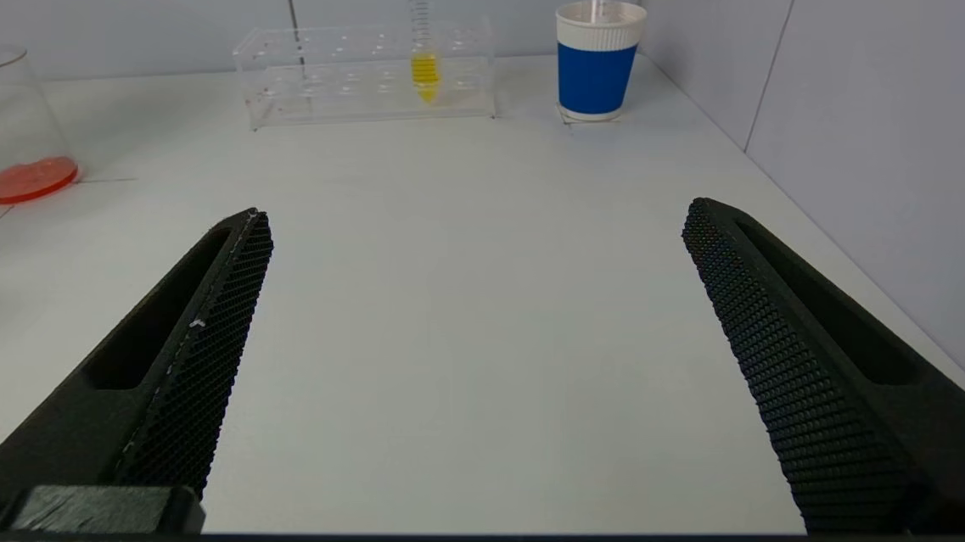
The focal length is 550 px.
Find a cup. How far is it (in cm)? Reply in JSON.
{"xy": [598, 44], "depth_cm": 46.0}
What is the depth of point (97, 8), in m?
0.630
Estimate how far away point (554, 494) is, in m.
0.229
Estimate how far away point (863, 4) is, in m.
0.324
